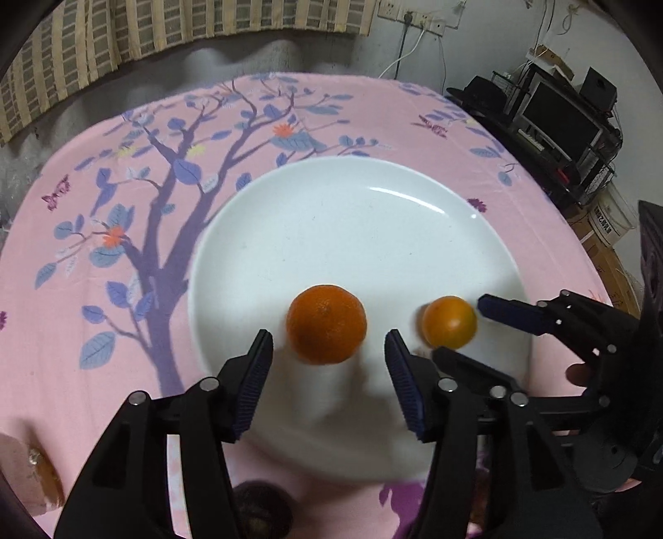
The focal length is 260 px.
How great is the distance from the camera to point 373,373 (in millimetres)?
154

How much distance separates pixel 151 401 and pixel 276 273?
0.130 m

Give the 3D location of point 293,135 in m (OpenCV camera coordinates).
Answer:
(-0.042, -0.168, 0.278)

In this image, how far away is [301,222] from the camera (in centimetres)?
20.6

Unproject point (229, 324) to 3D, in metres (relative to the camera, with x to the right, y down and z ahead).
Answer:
(-0.061, 0.032, 0.147)

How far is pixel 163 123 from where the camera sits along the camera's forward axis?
0.904 ft

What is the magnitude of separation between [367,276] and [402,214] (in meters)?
0.078

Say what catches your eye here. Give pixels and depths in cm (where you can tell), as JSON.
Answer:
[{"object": "dark fruit", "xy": [261, 510]}, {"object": "white plate", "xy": [352, 215], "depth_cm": 21.8}, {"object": "deep orange mandarin", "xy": [327, 323], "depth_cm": 12.7}]

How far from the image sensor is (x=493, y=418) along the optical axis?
0.060m

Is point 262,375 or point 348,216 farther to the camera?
point 348,216

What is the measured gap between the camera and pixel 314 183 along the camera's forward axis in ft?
0.707

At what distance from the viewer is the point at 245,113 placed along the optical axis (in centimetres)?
29.5

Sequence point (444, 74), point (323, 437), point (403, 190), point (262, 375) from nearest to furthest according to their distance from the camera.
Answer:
point (262, 375)
point (323, 437)
point (403, 190)
point (444, 74)

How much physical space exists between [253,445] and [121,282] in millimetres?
165

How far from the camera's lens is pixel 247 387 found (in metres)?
0.077

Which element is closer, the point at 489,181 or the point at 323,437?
the point at 323,437

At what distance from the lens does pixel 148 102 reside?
22.26 inches

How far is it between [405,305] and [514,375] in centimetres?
10.5
